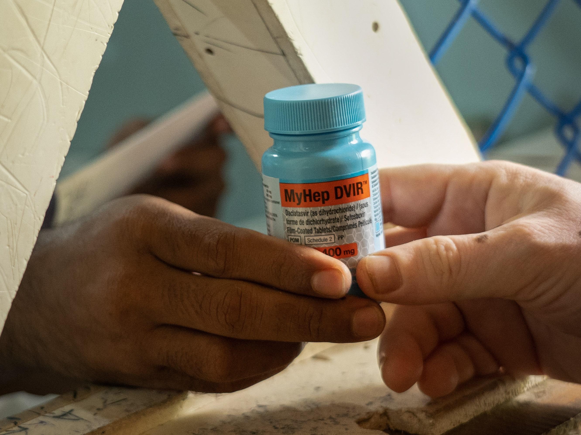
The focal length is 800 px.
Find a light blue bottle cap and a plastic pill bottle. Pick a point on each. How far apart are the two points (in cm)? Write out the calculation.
Light blue bottle cap: pixel (314, 109), depth ≈ 30.9 cm
Plastic pill bottle: pixel (321, 172), depth ≈ 30.9 cm
Gap across the image ≈ 2.5 cm
Depth gap = 30.9 - 30.9 = 0.0 cm
Straight-line distance = √(gap across the image² + depth gap²) = √(2.5² + 0.0²) = 2.5 cm
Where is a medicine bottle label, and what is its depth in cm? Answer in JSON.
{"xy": [328, 213], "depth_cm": 31.3}
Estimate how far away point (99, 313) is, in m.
0.385
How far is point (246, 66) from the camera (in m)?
0.372
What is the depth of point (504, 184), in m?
0.387
